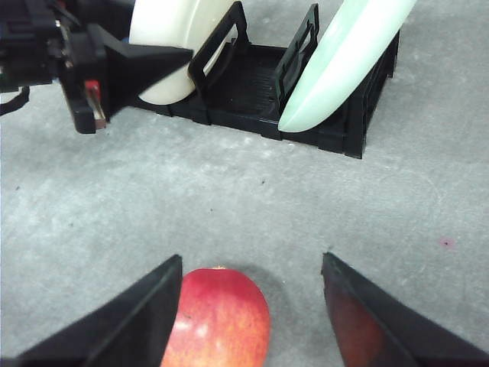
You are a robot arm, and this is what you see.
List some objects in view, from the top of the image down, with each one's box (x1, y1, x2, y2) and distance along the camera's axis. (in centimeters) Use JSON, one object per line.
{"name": "light green plate", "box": [278, 0, 416, 132], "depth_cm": 20.1}
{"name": "black dish rack", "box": [132, 2, 400, 158], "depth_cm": 40.2}
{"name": "red apple", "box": [161, 268, 270, 367], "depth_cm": 20.6}

